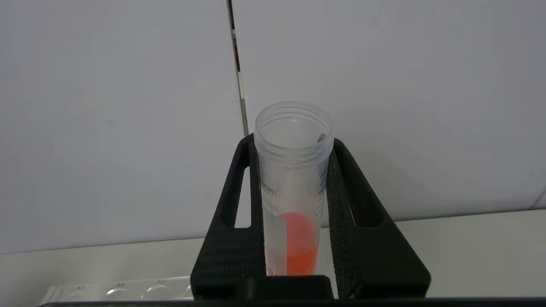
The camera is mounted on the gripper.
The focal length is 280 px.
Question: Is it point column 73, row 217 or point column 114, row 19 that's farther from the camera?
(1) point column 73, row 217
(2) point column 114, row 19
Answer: 1

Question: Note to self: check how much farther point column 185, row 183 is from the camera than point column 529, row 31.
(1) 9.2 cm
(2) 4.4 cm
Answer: 1

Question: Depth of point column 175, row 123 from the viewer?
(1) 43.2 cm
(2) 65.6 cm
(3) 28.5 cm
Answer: 3

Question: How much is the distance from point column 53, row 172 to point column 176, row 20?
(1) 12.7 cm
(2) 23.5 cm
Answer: 2

